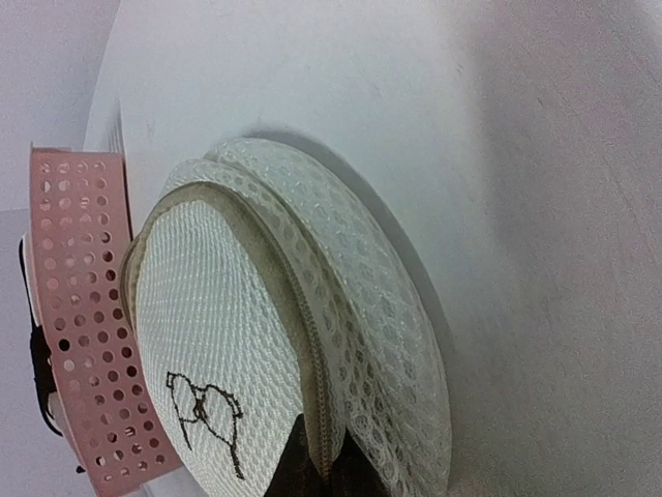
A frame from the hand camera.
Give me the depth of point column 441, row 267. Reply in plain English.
The camera is 0.075 m from point column 441, row 267.

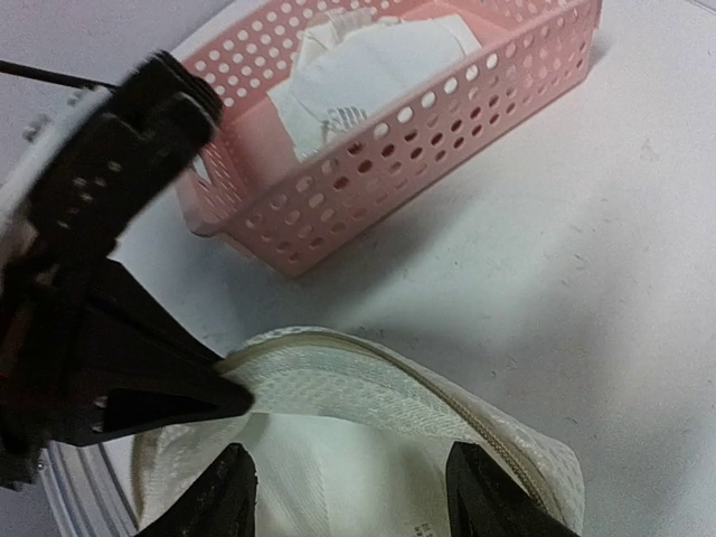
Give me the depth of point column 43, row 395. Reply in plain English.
The camera is 0.075 m from point column 43, row 395.

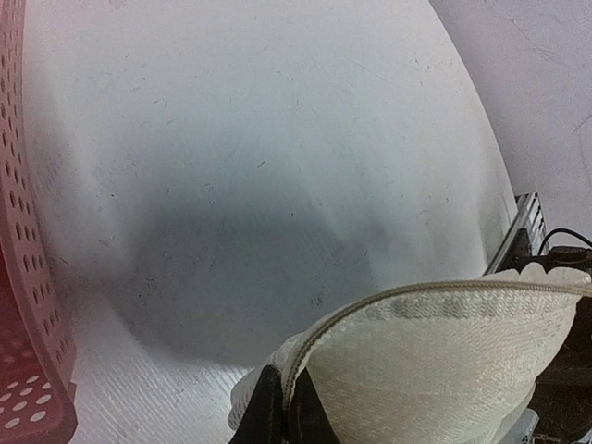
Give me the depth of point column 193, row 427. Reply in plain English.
The camera is 0.179 m from point column 193, row 427.

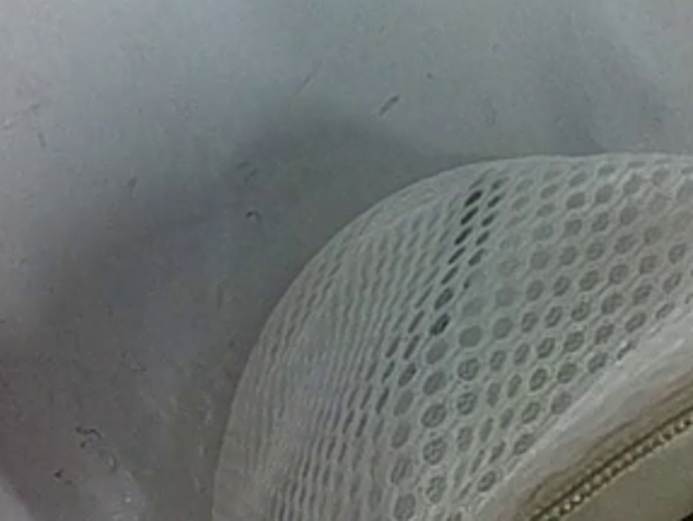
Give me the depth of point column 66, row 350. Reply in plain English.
The camera is 0.181 m from point column 66, row 350.

